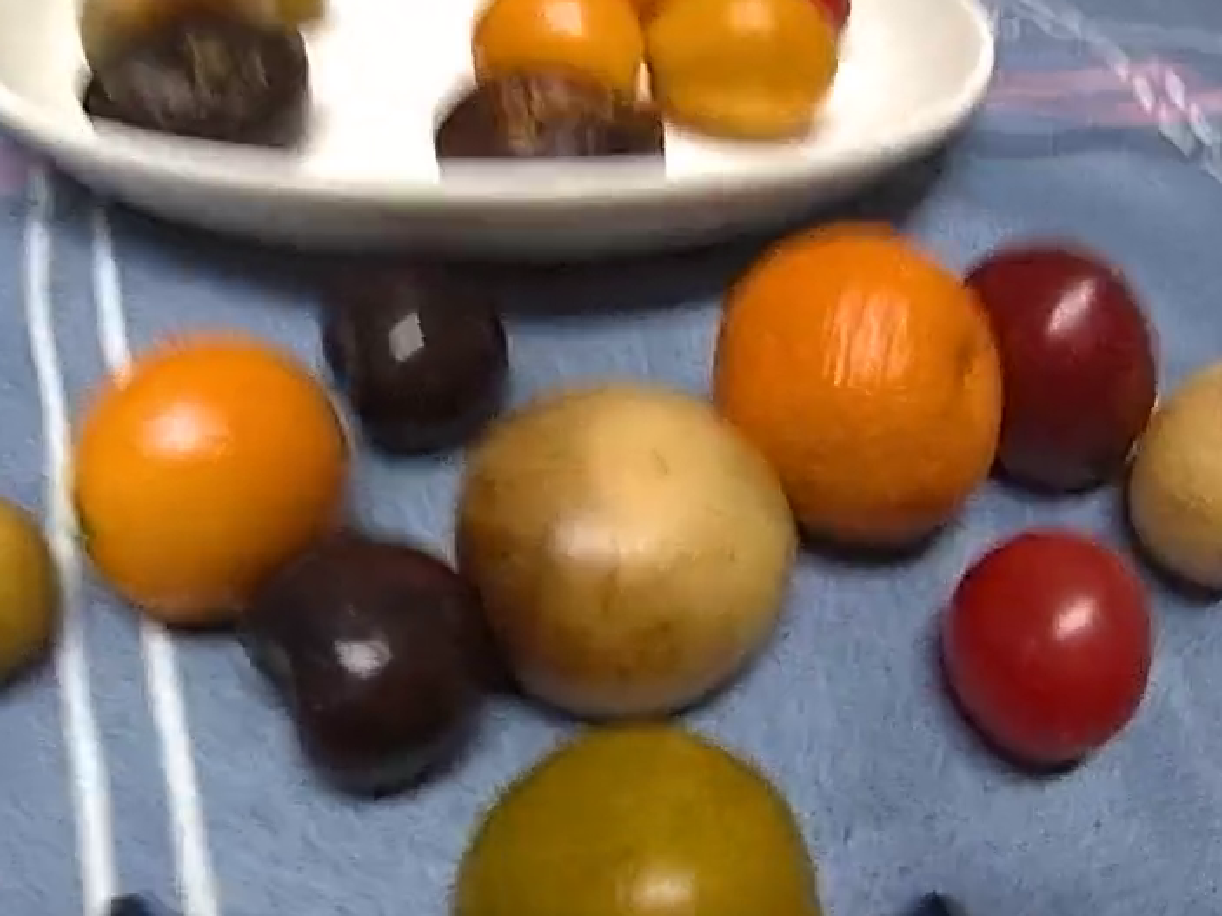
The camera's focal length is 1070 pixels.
Which of the tan round fruit at (630, 541) or the dark brown round fruit at (418, 351) would a right-to-left scan of the image pass over first?
Answer: the tan round fruit
If a line-scan sensor read this frame column by column starting from the left edge, which would it capture first, the dark brown round fruit at (418, 351) or the tan round fruit at (630, 541)?
Answer: the dark brown round fruit
